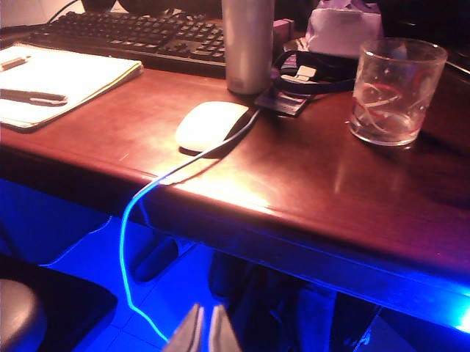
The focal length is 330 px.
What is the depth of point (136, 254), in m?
1.17
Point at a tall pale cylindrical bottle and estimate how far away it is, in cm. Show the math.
Pixel: (249, 43)
Edge pixels: (225, 47), (272, 47)
Size in the image = 272 - 225 = 47 px
True size ≈ 6.4 cm
Depth = focal length · true size / size in the image = 330 · 6.4 / 47 = 44.9 cm
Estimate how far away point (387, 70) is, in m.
0.32
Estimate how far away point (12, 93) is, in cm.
45.7
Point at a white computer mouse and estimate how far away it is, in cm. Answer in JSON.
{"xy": [213, 127], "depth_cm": 37.0}
